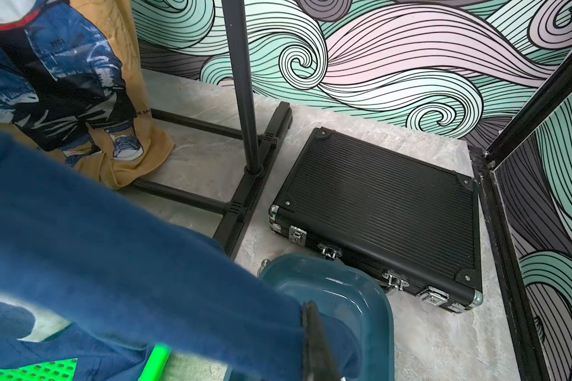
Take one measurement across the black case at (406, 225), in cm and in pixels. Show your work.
True span ≈ 29.1 cm
Edges: (283, 184), (479, 250)
Apparent span = √((479 − 283)² + (250 − 184)²) = 207 px
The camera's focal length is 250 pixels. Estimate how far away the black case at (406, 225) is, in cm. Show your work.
Depth = focal length × true span / apparent span = 250 × 29.1 / 207 = 35.1 cm
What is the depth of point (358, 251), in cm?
33.4
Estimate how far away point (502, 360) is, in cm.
32.0
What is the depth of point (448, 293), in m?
0.310
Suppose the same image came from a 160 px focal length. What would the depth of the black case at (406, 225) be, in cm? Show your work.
Depth = focal length × true span / apparent span = 160 × 29.1 / 207 = 22.5 cm
